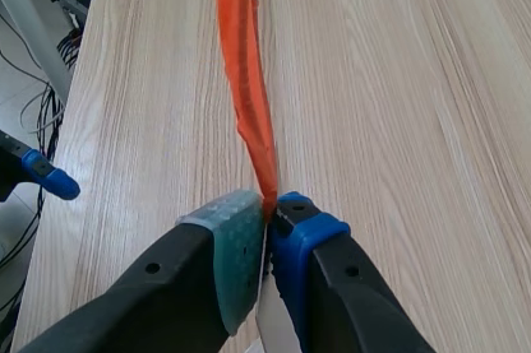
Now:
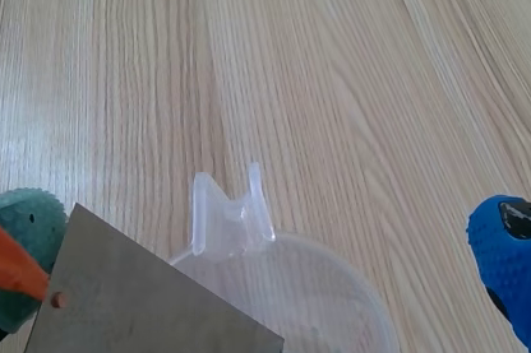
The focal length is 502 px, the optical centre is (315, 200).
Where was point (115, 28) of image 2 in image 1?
[211, 126]
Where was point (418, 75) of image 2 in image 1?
[447, 192]
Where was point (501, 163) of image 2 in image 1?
[507, 272]
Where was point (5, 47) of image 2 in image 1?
[125, 133]
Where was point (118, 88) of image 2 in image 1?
[211, 177]
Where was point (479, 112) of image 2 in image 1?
[493, 228]
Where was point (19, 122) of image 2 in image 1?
[134, 197]
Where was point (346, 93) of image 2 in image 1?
[390, 201]
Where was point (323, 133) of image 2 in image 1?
[370, 232]
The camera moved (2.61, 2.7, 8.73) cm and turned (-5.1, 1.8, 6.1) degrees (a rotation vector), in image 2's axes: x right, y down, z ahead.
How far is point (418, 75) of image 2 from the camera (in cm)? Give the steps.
Same point in image 1: (447, 192)
Lens distortion: small
Without the rotation = (447, 192) rotated by (5.1, -1.8, -6.1) degrees = (427, 134)
Disparity in y = 134 - 75 = 59 px
Pixels from centre = 134 - 200 = -66 px
Depth = (focal length * move down - pixels from centre * move ahead) / disparity = (502 * 2.7 - (-66) * 8.73) / 59 = (1355.4 - (-576.18)) / 59 = 1931.58 / 59 = 32.7 cm
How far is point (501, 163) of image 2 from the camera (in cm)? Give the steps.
Same point in image 1: (507, 272)
Lens distortion: small
Without the rotation = (507, 272) rotated by (5.1, -1.8, -6.1) degrees = (492, 207)
Disparity in y = 207 - 163 = 44 px
Pixels from centre = 207 - 200 = 7 px
Depth = (focal length * move down - pixels from centre * move ahead) / disparity = (502 * 2.7 - 7 * 8.73) / 44 = (1355.4 - 61.11) / 44 = 1294.29 / 44 = 29.4 cm
